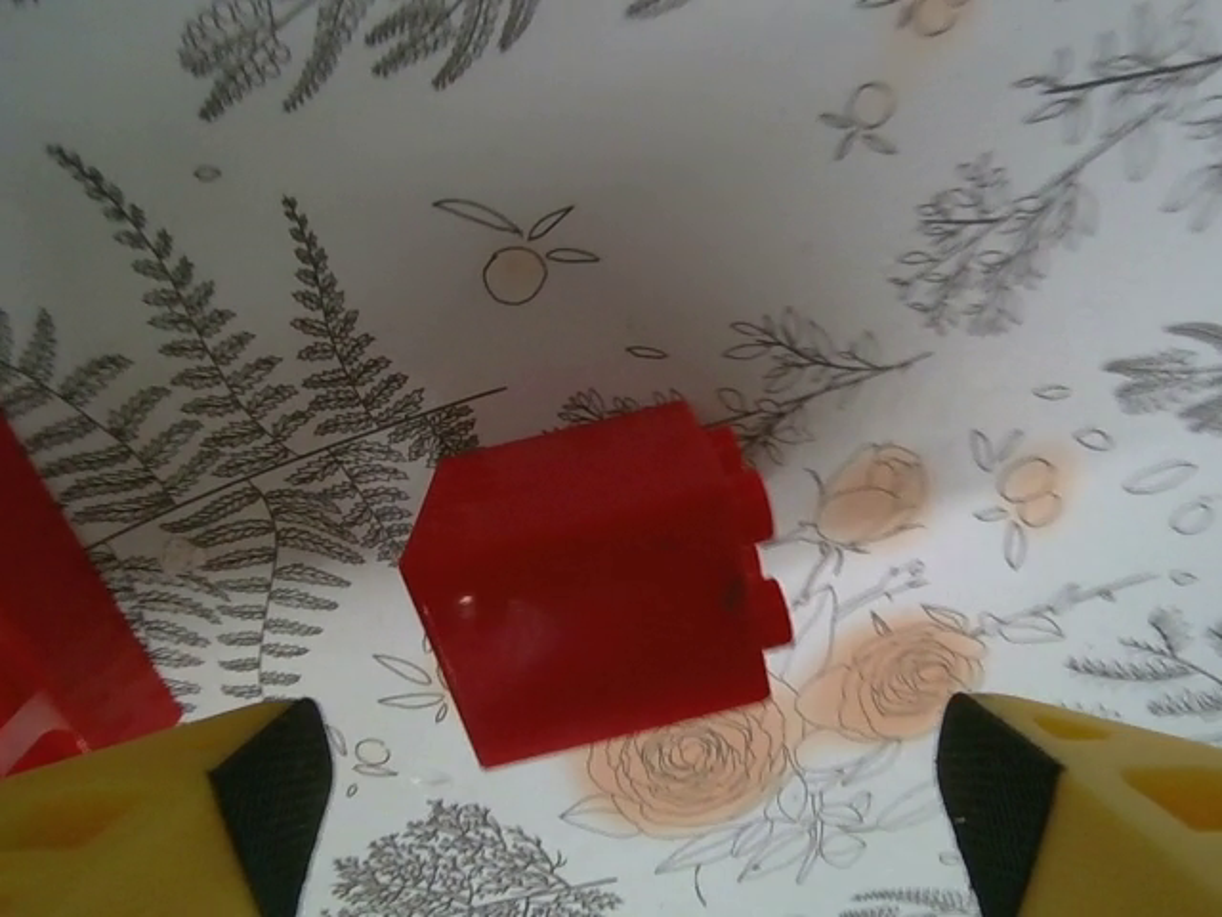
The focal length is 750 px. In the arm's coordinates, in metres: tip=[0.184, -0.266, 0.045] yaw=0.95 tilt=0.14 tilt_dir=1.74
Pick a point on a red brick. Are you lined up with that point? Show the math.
Red brick: at (581, 583)
Where the gripper would land: (631, 732)
Gap right in the image: about -0.005 m
Gap up in the image: about 0.022 m
Image right, in the arm's axes = (cos(yaw), sin(yaw)) = (cos(0.95), sin(0.95)) = (0.582, 0.813)
Image up, in the arm's axes = (-sin(yaw), cos(yaw)) = (-0.813, 0.582)
Move = gap right * image right + gap up * image up = -0.005 * (0.582, 0.813) + 0.022 * (-0.813, 0.582) = (-0.021, 0.009) m
Target = tip + move = (0.184, -0.266) + (-0.021, 0.009) = (0.163, -0.257) m
Distance to move = sqrt((-0.021)^2 + 0.009^2) = 0.023 m
Lined up (within 0.02 m)? 0.023 >= 0.02, so no
